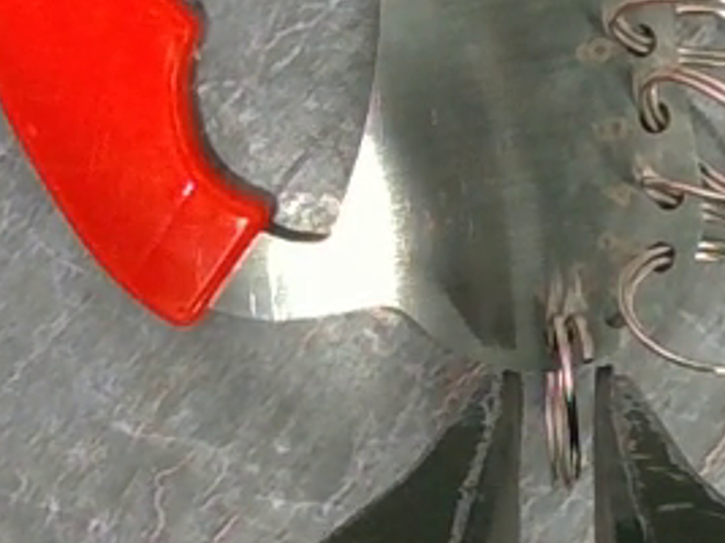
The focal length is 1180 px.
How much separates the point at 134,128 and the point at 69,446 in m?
0.046

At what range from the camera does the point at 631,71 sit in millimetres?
149

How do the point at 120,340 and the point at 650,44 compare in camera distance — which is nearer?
the point at 650,44

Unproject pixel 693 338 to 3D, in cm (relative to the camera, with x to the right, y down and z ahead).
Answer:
(4.5, 0.9, 15.6)

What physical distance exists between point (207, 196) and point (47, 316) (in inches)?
1.14

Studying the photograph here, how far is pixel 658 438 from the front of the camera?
118mm

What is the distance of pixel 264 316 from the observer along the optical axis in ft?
0.538

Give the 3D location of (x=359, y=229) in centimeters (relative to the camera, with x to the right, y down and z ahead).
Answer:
(0.0, -0.6, 15.9)

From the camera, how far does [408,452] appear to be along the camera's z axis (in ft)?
0.545

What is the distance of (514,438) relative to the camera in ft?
0.404

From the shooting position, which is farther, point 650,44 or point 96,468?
point 96,468

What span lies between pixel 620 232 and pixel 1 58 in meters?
0.083

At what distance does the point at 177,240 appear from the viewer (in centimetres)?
16.2

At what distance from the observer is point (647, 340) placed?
0.155 m

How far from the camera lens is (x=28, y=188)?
16.6cm
